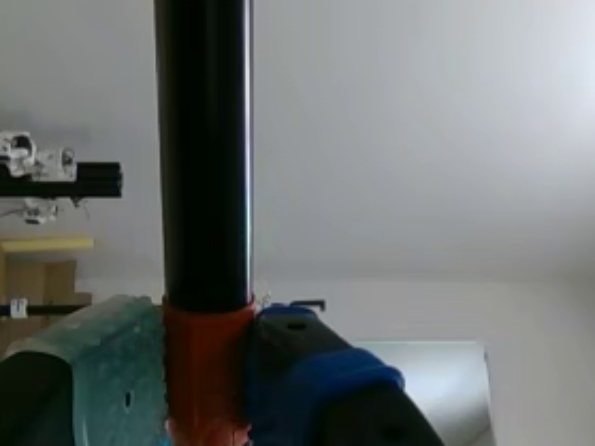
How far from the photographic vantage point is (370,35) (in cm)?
176.8

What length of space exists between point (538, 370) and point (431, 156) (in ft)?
3.24

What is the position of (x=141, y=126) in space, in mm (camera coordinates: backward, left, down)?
(-1977, 364, -221)

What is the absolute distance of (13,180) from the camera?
6.250 feet

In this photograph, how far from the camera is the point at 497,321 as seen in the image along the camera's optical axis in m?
2.83

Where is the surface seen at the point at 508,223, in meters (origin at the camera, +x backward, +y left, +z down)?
(-2.496, -0.624, 0.004)

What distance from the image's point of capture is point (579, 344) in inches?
110.24

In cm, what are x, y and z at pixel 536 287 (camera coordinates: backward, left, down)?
(-288.3, -82.2, 22.4)

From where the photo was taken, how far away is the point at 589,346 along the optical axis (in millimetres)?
2797

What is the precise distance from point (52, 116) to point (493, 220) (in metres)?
1.28

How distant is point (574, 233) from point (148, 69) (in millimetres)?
1431

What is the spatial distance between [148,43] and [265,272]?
1183 mm

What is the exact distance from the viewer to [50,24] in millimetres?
1676

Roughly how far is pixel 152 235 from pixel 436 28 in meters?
1.07

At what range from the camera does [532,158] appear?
2196mm

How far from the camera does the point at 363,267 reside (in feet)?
9.05

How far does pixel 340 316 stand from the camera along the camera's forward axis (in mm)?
2822
